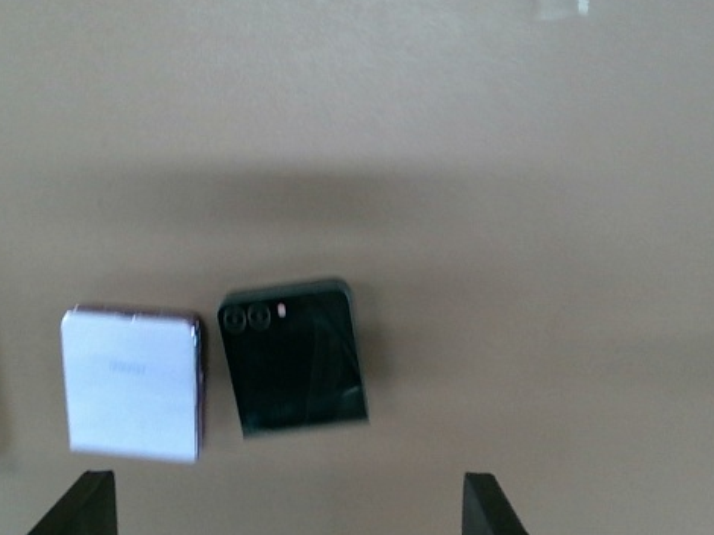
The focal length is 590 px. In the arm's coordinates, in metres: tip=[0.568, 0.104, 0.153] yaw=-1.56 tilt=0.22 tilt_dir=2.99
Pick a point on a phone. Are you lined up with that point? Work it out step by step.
Phone: at (289, 333)
Spot straight below the gripper: (316, 294)
Gap right in the image ≈ -0.015 m
Gap up in the image ≈ -0.021 m
Image right, in the arm's axes = (cos(yaw), sin(yaw)) = (cos(-1.56), sin(-1.56)) = (0.011, -1.000)
Image up, in the arm's axes = (-sin(yaw), cos(yaw)) = (1.000, 0.011)
Move = gap right · image right + gap up · image up = -0.015 · (0.011, -1.000) + (-0.021) · (1.000, 0.011) = (-0.021, 0.015) m
Goal = tip + move = (0.568, 0.104) + (-0.021, 0.015) = (0.547, 0.119) m
Length of the move = √((-0.021)² + 0.015²) = 0.026 m
Lined up (within 0.02 m)? 0.026 ≥ 0.02, so no
